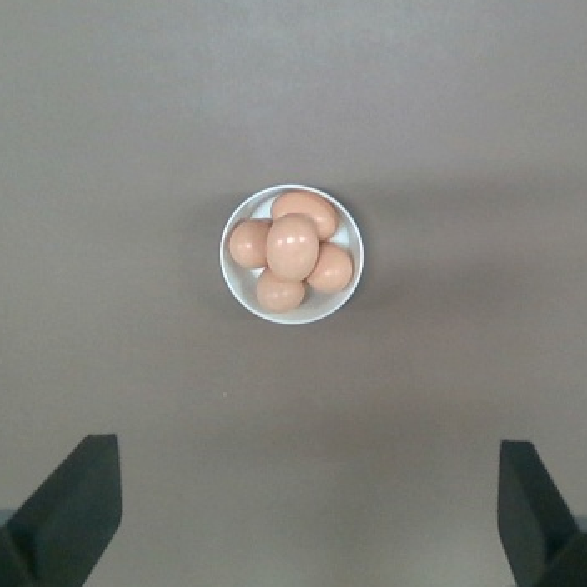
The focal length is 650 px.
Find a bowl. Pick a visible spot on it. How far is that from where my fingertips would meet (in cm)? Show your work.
Where the fingertips would meet: pixel (315, 454), depth ~ 16.4 cm
Bowl: pixel (317, 304), depth ~ 55.6 cm
Forward = object depth - fingertip depth = 55.6 - 16.4 = 39.2 cm
Right of the fingertips ~ -2.4 cm
Down from the fingertips ~ 1.3 cm
Distance = sqrt(forward**2 + right**2 + down**2) = sqrt(39.2**2 + (-2.4)**2 + 1.3**2) = 39.3 cm
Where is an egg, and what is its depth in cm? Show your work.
Pixel: (296, 200)
Edge pixels: (277, 198), (337, 225)
Apparent span = sqrt((337 - 277)**2 + (225 - 198)**2) = 66 px
True span ~ 5.6 cm
Distance = focal length * true span / apparent span = 650 * 5.6 / 66 = 55.2 cm
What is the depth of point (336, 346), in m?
0.604
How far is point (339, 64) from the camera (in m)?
0.555
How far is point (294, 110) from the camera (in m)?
0.562
